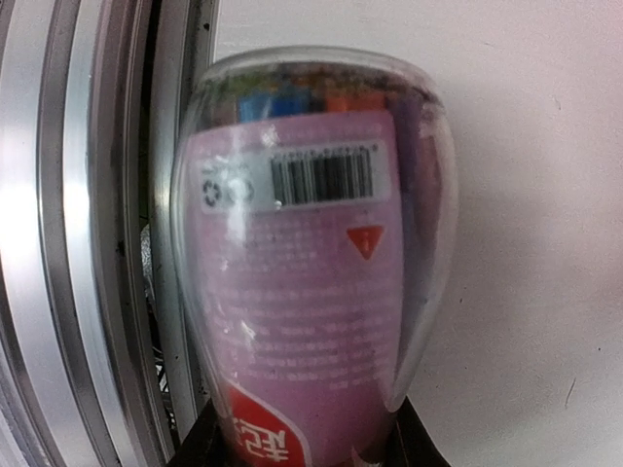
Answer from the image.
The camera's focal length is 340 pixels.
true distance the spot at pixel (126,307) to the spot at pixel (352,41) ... 10.0cm
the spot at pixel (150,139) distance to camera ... 8.4cm
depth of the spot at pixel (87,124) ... 7.4cm
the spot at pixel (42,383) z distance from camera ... 8.6cm
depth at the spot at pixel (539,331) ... 9.9cm
